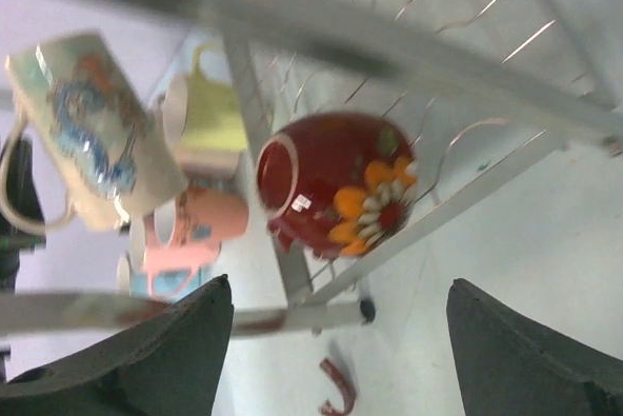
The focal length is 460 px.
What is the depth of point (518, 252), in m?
0.309
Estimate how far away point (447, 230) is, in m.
0.356
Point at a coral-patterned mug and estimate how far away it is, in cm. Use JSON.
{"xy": [335, 163], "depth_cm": 28.8}
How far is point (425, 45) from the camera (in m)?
0.134
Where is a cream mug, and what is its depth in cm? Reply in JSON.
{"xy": [124, 178], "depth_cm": 35.5}
